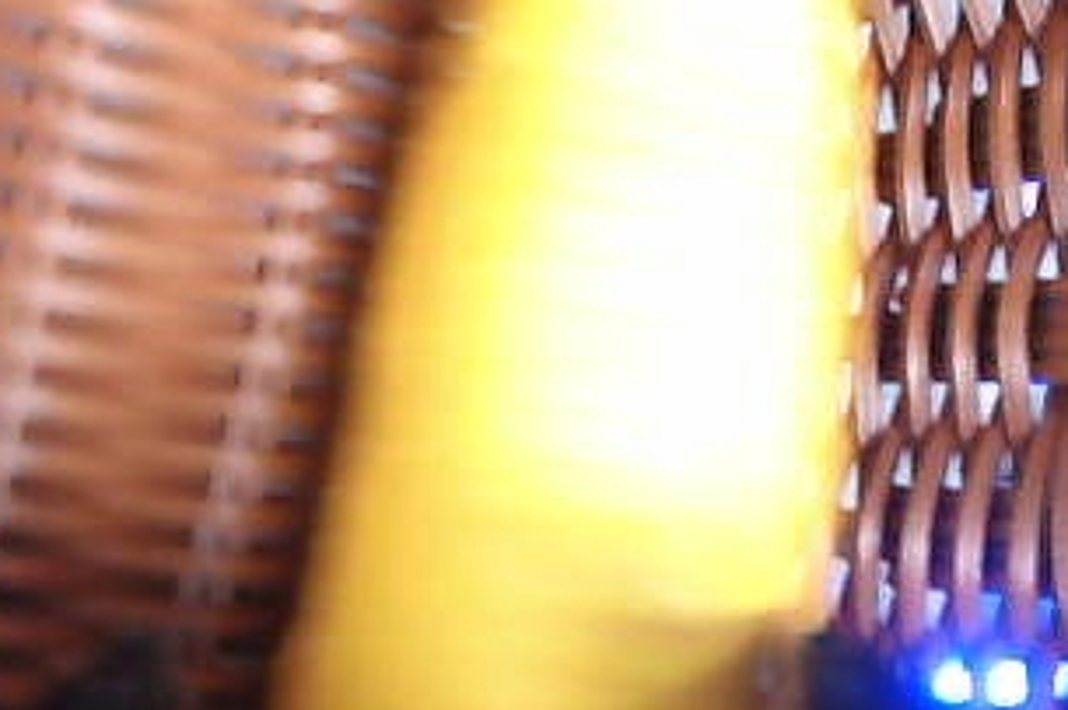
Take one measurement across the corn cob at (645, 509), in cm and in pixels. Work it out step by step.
Actual size ~ 4.8 cm
Endpoints: (330, 469), (830, 533)
Apparent size = sqrt((830 - 330)**2 + (533 - 469)**2) = 504 px
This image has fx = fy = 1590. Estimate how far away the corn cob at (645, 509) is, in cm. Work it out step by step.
Depth = focal length * actual size / apparent size = 1590 * 4.8 / 504 = 15.1 cm
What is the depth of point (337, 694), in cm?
14.1
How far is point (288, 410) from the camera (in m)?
0.167
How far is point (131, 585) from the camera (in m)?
0.159
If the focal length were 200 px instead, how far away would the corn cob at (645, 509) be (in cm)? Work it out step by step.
Depth = focal length * actual size / apparent size = 200 * 4.8 / 504 = 1.9 cm
